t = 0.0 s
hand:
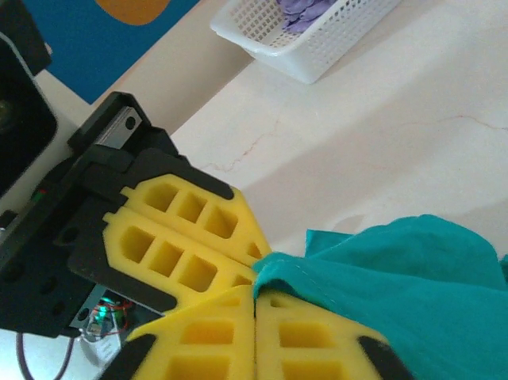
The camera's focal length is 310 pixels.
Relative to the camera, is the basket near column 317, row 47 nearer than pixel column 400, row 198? no
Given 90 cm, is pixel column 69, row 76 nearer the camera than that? yes
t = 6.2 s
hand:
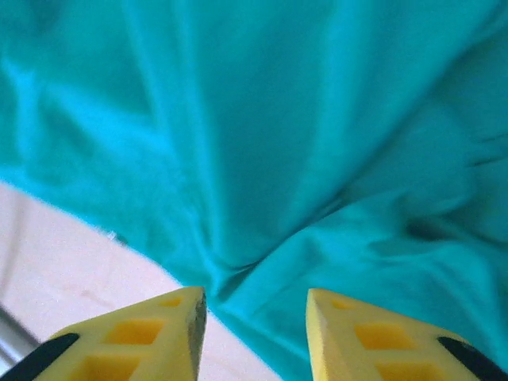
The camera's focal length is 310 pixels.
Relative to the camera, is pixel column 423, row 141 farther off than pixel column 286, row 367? no
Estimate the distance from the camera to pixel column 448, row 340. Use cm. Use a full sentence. From the look of it, pixel column 448, row 340 is 6.3 cm from the camera.
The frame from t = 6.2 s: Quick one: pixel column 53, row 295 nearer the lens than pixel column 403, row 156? no
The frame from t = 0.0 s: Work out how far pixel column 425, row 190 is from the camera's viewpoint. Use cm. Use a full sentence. The estimated depth of pixel column 425, row 190 from the camera is 33.6 cm.
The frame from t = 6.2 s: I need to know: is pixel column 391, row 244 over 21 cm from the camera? no
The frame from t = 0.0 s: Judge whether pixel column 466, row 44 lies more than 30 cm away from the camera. yes
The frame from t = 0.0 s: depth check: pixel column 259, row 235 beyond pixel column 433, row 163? no
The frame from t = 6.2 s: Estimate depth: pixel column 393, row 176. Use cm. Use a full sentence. The depth of pixel column 393, row 176 is 12.3 cm.
